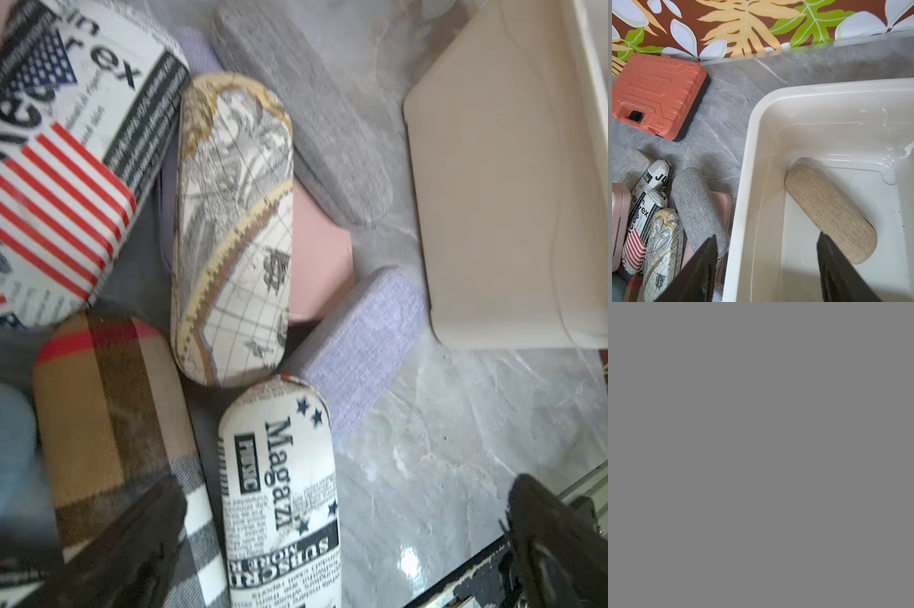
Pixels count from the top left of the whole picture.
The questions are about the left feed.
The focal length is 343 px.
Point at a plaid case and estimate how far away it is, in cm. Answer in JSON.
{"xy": [112, 414], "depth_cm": 15.6}
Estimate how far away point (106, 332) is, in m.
0.164
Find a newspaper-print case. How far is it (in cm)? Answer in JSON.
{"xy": [279, 492], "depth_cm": 16.8}
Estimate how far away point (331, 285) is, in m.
0.248
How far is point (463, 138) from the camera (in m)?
0.299
